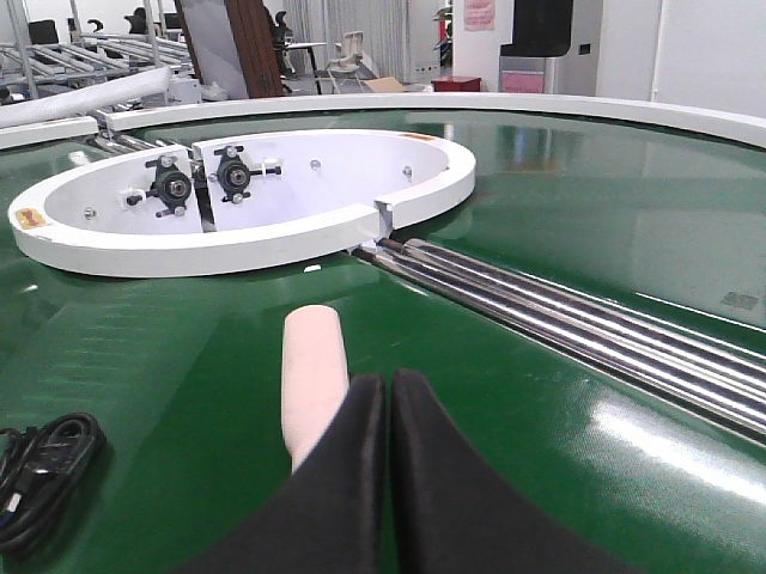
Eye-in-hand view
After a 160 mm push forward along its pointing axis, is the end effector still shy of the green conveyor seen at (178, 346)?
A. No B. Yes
B

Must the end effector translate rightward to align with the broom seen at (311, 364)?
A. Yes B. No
B

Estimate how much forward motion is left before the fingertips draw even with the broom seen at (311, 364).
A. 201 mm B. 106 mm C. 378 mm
A

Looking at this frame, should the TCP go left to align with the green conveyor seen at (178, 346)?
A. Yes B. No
A

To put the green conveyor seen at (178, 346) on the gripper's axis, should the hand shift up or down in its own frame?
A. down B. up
A

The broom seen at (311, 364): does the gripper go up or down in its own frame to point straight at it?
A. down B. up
A

